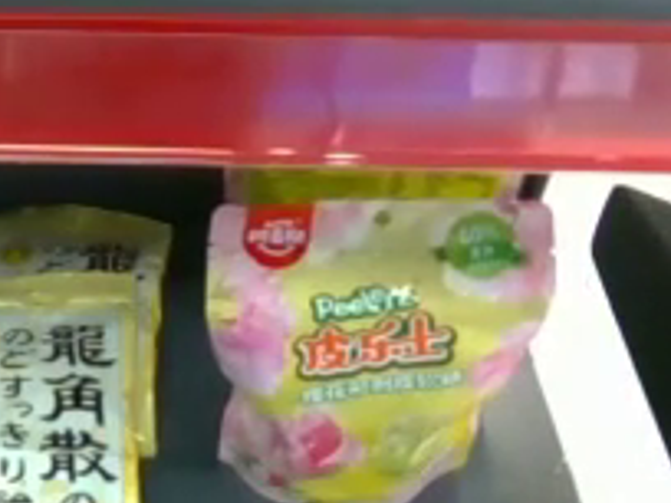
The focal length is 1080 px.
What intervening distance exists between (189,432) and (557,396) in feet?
2.690

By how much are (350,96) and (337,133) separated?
10 mm

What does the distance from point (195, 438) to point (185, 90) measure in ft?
1.345

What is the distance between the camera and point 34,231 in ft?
2.374

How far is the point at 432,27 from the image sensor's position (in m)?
0.287

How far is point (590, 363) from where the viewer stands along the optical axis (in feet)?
4.691

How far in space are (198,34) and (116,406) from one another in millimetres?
403

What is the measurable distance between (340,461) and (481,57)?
1.179ft

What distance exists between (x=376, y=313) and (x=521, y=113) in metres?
0.267

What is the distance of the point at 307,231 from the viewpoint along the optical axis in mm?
547

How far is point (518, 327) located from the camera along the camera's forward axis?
22.56 inches

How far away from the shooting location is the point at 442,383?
0.586 m

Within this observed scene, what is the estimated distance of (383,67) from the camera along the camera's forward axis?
28.9 centimetres

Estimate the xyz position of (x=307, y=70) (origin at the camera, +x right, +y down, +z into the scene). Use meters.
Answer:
(-0.009, -0.047, 0.286)

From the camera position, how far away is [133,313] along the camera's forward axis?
2.242 feet

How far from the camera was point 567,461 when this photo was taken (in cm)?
133.5

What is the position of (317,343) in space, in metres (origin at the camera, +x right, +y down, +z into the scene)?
(-0.012, 0.047, 0.562)

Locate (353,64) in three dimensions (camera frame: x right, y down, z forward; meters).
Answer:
(0.003, -0.048, 0.288)
